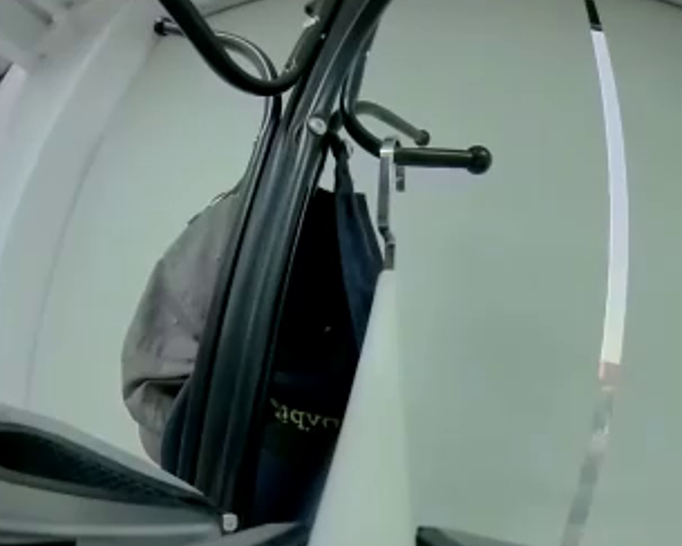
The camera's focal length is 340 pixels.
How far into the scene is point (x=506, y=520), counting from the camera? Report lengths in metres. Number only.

0.445

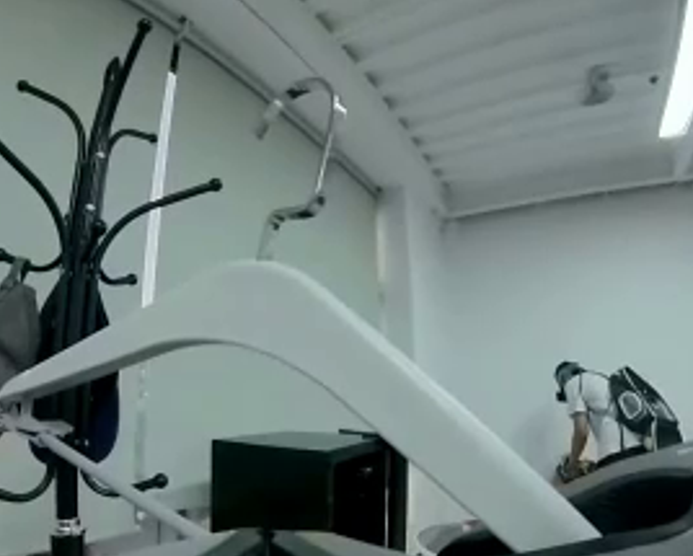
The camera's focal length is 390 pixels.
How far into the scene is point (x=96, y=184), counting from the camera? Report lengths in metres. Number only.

0.515

